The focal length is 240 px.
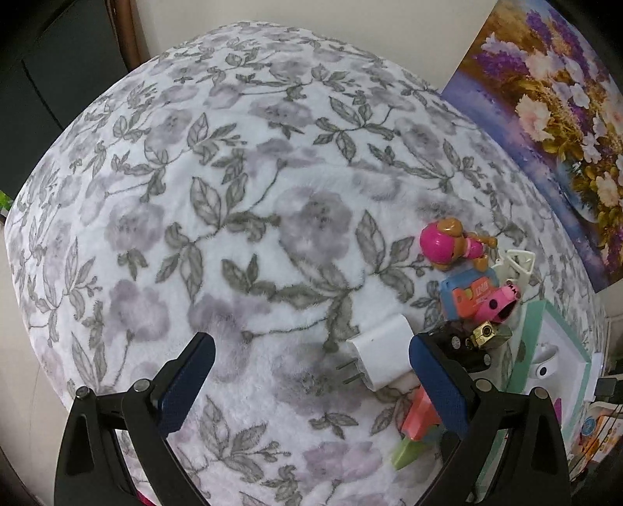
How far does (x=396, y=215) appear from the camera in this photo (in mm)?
202

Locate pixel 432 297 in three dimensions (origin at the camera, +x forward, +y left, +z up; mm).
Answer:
(187, -106, -26)

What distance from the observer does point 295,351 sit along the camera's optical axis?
163 mm

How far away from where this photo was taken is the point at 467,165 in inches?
9.43

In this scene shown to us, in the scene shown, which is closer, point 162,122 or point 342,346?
point 342,346

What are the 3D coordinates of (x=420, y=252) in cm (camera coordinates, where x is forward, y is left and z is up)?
(19.7, -9.7, 1.4)

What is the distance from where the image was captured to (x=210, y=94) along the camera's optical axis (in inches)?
8.73

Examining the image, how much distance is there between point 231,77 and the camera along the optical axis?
0.770ft

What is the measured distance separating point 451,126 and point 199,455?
479 mm

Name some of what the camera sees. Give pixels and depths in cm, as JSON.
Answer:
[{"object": "flowered grey-and-white blanket", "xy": [234, 195], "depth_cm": 18.8}, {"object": "white plastic plug charger", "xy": [384, 356], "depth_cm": 14.5}]

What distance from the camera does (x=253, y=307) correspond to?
16.7 cm

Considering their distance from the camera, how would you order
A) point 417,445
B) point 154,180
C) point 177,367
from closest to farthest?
1. point 177,367
2. point 417,445
3. point 154,180

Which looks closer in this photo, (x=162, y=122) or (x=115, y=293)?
(x=115, y=293)

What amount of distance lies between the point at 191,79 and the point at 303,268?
0.32m

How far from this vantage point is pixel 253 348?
0.16 meters

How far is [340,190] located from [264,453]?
0.22 meters

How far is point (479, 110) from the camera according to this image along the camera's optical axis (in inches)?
10.08

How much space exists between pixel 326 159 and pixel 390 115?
128mm
